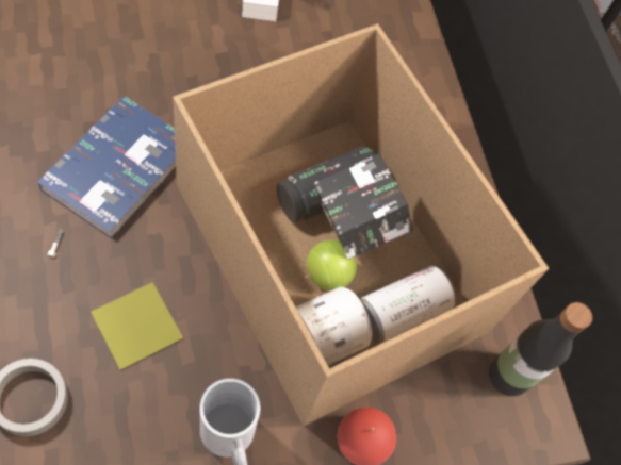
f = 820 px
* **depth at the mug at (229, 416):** 106.4 cm.
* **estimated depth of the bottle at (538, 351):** 100.1 cm.
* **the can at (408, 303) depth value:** 109.9 cm.
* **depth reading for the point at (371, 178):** 109.0 cm.
